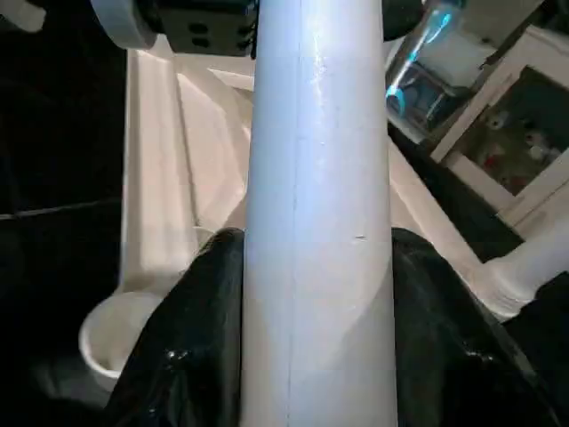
Checking: how far is the spot at 237,241 from my camera right now? Round it. Write numbers in words.
nine centimetres
Which one is closer up, the spot at 208,166 or the leg at pixel 320,221?
the leg at pixel 320,221
the depth at the spot at 331,107? Round it. Write numbers in words.
ten centimetres
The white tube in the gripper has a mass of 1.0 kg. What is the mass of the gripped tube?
1.0 kg
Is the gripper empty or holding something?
The gripper is holding something.
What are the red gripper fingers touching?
The fingers are black, not red; they touch a white tube.
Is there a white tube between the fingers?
Yes, a white tube is between the fingers.
